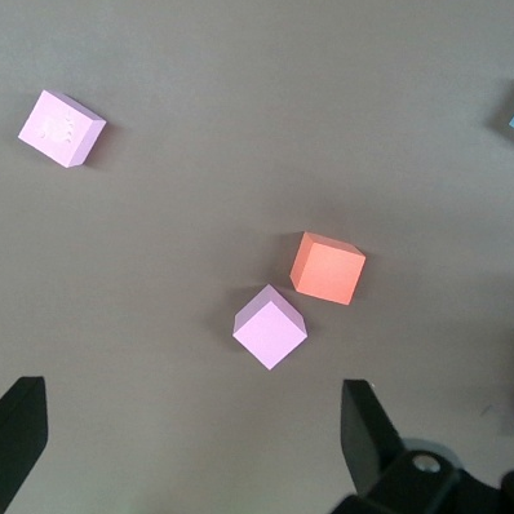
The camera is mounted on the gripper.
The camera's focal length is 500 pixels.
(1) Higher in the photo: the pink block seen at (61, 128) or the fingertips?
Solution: the pink block seen at (61, 128)
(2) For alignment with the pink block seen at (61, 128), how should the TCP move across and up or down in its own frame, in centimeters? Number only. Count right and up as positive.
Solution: -16.6, 12.6
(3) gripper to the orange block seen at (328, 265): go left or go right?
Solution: right
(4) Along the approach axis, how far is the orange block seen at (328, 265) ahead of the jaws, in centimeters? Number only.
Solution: 39.1
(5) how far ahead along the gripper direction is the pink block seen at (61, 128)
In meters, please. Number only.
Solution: 0.385
